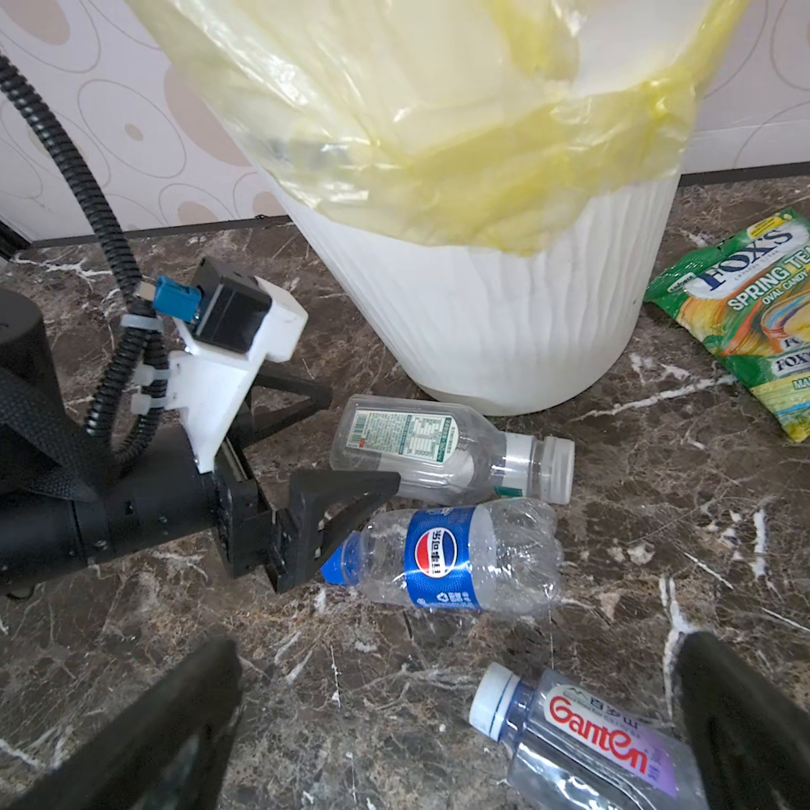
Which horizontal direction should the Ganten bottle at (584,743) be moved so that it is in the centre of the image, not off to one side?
left
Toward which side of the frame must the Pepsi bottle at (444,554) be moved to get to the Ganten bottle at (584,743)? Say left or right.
right
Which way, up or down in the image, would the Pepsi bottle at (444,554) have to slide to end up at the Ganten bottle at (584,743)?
down
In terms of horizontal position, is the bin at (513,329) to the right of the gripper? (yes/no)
yes
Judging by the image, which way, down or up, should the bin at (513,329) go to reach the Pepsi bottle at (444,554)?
down
